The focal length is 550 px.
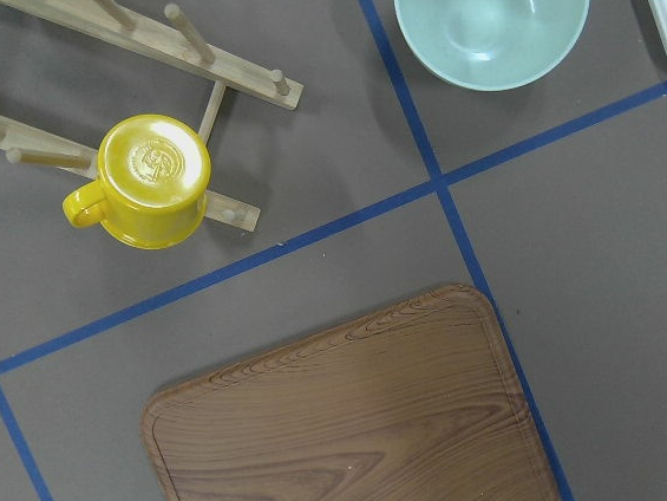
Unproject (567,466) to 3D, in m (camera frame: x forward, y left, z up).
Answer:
(0.452, -0.194, -0.178)

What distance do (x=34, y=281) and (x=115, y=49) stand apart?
0.651ft

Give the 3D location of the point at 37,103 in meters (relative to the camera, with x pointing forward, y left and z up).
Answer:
(0.440, 0.236, 0.117)

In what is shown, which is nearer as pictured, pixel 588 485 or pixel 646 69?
pixel 646 69

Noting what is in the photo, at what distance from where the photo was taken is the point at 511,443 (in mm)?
437

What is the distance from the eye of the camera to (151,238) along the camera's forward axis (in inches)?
14.78

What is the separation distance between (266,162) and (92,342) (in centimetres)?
20.5

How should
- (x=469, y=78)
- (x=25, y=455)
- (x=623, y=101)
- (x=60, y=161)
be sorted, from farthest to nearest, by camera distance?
(x=25, y=455) → (x=623, y=101) → (x=469, y=78) → (x=60, y=161)

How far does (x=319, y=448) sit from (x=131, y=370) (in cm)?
16.6

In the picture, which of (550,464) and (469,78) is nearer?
(469,78)

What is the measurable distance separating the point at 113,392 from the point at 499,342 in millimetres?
317

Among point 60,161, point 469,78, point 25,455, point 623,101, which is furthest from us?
point 25,455

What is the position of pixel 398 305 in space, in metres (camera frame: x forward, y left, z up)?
(0.437, -0.052, -0.044)

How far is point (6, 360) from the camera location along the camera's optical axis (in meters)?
0.458

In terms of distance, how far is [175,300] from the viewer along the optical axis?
450mm

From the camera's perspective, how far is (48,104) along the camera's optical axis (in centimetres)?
44.0

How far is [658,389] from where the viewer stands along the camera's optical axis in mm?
445

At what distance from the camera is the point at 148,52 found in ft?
1.338

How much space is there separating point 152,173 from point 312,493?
28.2 centimetres

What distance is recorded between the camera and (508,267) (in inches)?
17.35

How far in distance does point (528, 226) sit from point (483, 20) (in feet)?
0.539

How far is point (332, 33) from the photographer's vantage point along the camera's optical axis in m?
0.429

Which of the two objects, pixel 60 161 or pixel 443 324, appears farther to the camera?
pixel 443 324
